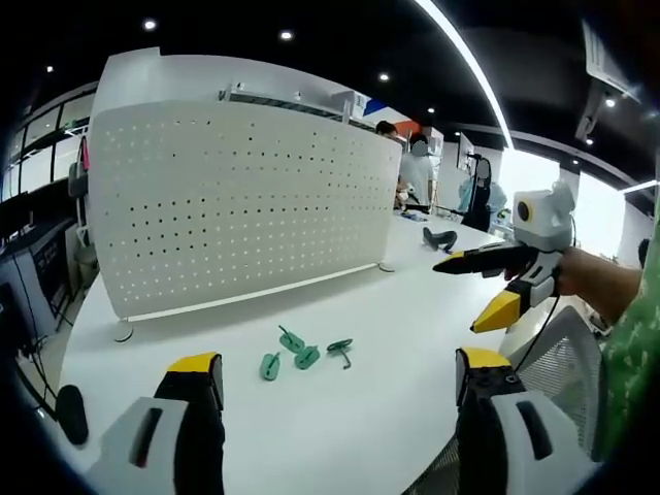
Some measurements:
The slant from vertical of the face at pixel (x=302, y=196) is 0 deg.
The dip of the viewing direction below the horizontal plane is 20 deg.
